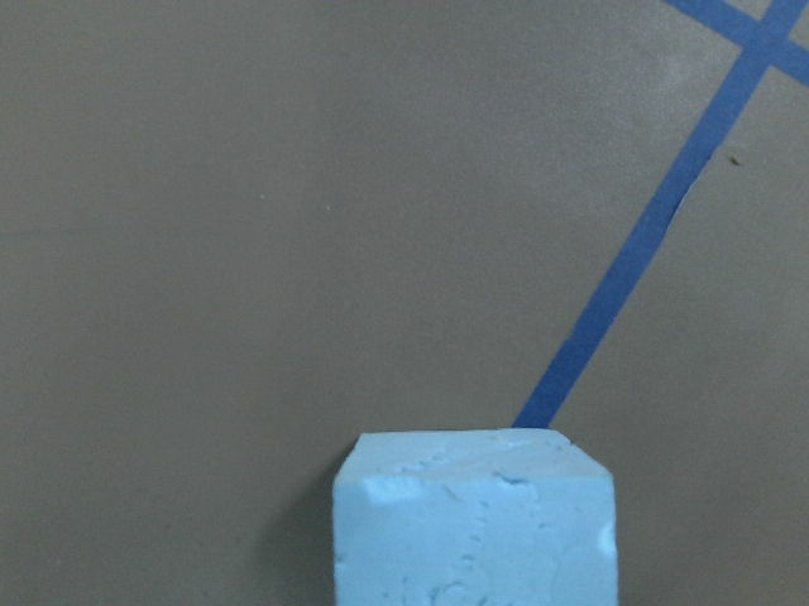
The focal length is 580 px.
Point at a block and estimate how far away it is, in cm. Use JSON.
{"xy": [498, 516], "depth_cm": 12.5}
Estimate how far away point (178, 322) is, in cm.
18.8
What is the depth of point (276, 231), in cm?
18.8
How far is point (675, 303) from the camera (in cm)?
18.6
